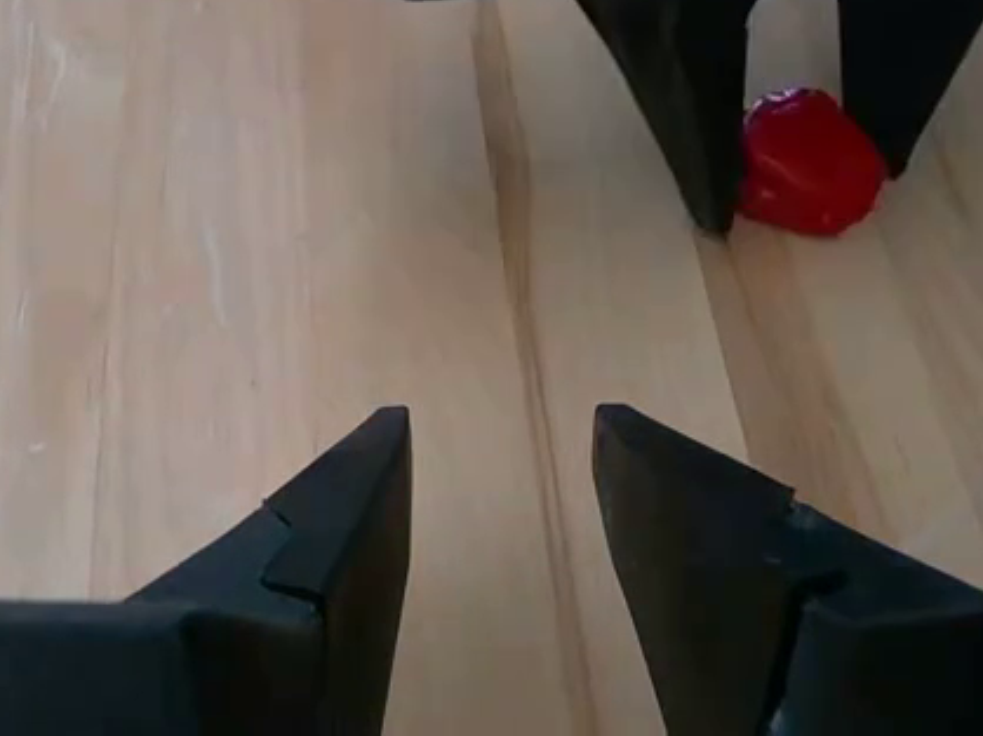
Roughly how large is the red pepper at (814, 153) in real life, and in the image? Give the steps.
Physical size ≈ 3.3 cm
Opposite edges: (808, 234), (820, 92)
Size in pixels = √((820 - 808)² + (234 - 92)²) = 143 px
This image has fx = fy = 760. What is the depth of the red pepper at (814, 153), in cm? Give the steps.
Distance from the camera = focal length · physical size / size in pixels = 760 · 3.3 / 143 = 17.5 cm
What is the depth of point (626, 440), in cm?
9.2
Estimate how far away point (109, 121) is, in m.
0.20
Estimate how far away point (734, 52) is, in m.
0.15
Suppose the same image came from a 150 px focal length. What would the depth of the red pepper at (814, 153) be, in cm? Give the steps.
Distance from the camera = focal length · physical size / size in pixels = 150 · 3.3 / 143 = 3.5 cm
